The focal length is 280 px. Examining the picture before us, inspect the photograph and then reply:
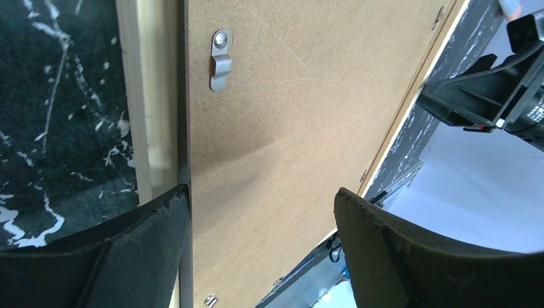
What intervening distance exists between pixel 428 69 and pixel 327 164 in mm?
181

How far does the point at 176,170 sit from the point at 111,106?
44 mm

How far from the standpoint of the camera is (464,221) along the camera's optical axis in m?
0.711

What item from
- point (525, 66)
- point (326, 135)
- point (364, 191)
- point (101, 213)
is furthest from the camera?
point (364, 191)

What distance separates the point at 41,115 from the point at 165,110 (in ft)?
0.150

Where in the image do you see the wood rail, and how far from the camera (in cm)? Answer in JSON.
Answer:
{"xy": [144, 96], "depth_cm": 11.4}

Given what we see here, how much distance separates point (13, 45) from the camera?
90 millimetres

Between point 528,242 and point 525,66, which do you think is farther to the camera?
point 528,242

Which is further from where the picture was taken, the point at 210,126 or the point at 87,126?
the point at 210,126

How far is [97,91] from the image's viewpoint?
0.115m

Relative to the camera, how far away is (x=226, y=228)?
0.206m

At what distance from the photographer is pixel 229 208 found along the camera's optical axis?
19.7cm

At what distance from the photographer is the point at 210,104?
136 millimetres

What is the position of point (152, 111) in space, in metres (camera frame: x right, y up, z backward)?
(-0.050, 0.019, -0.120)

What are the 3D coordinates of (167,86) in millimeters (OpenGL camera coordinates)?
(-43, 30, -119)

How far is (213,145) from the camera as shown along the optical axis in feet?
0.498

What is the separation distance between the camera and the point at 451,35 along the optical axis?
1.198 feet

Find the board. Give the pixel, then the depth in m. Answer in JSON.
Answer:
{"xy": [301, 115], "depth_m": 0.206}

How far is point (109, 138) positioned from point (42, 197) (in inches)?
1.52
